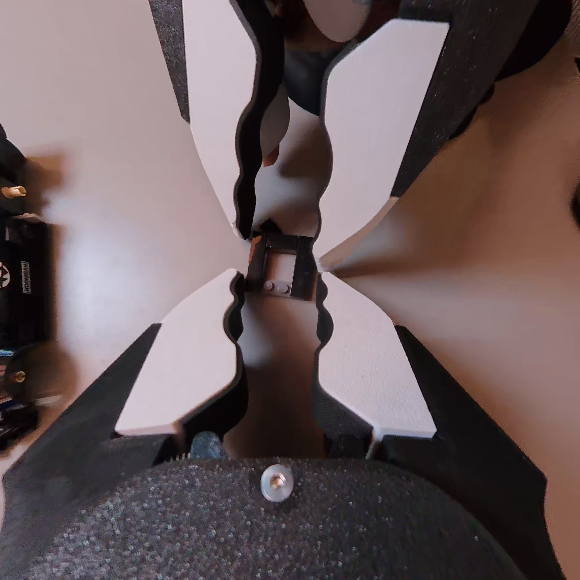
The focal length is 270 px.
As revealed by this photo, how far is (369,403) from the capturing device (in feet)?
0.222

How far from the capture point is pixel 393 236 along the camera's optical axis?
15.5cm

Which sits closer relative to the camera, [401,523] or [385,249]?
[401,523]

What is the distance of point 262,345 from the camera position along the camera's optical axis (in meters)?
0.141

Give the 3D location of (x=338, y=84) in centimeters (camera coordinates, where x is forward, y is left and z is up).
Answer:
(7.7, -1.3, 5.6)

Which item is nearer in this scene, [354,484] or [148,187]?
[354,484]

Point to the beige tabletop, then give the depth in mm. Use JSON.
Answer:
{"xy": [125, 166], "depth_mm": 159}

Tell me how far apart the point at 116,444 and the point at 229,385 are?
0.086ft

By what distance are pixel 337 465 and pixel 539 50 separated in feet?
0.845

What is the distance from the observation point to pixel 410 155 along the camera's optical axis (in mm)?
81

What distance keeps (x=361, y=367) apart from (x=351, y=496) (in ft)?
0.114

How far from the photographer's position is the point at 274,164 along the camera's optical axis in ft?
0.531

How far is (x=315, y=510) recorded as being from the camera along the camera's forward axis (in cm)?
4.5

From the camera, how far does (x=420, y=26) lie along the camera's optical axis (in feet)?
0.209

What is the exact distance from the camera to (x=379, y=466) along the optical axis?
0.052 m

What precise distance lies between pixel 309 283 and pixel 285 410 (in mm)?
65

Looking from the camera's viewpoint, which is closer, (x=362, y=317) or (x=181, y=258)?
(x=362, y=317)

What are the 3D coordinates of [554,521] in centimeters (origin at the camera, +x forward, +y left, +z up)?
(12.8, -12.1, -10.7)

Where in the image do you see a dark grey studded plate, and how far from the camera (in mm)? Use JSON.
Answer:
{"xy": [276, 286], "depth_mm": 144}
